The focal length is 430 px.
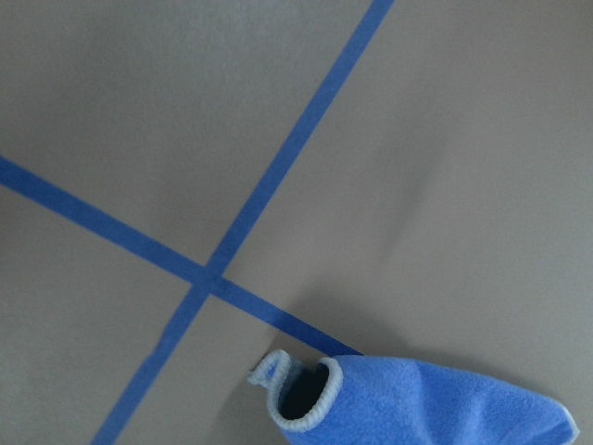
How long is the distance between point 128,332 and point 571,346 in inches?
12.85

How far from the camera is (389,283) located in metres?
0.27

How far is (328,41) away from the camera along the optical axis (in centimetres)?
24.8

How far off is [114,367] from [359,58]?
22.0cm

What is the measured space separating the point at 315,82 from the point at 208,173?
3.21 inches

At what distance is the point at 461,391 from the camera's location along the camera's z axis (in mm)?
271

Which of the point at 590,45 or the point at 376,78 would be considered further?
the point at 590,45

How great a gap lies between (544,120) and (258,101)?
8.30 inches

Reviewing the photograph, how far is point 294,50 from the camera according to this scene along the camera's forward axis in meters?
0.24

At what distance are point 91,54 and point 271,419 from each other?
22.1 cm

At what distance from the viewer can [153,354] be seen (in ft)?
0.75

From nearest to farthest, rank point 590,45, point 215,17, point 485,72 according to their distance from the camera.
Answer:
point 215,17 < point 485,72 < point 590,45

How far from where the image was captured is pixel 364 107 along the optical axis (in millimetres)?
258

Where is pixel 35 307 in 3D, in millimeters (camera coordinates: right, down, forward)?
(-127, 42, 208)

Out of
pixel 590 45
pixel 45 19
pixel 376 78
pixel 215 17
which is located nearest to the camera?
pixel 45 19

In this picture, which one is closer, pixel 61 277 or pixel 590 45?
pixel 61 277

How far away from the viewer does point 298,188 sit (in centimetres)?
24.7

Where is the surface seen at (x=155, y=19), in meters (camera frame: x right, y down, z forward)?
(-0.072, -0.103, 0.217)

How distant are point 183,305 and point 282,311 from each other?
2.21 inches

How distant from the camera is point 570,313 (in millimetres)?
332

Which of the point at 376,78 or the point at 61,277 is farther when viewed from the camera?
the point at 376,78

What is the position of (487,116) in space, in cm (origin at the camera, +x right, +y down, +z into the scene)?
(12.9, -7.1, 28.9)

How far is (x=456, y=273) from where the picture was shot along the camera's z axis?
29.1 cm
